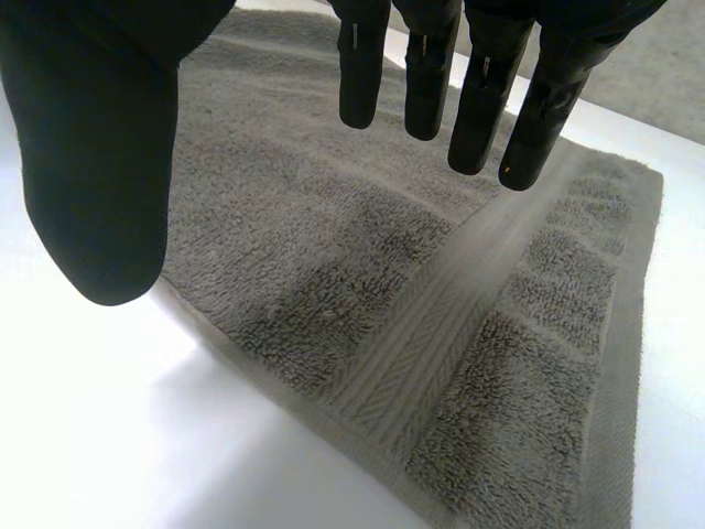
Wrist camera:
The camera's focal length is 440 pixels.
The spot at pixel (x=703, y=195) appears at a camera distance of 44.5 cm.
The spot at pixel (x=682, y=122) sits 56.9 cm from the camera.
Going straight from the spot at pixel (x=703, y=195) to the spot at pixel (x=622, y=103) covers 21.3 cm.
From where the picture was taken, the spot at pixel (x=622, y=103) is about 59.5 cm away.
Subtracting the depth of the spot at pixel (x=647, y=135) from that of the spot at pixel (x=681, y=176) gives -8.6 cm.
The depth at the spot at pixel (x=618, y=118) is 59.2 cm.
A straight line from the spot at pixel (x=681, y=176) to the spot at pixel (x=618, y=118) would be 15.3 cm long.
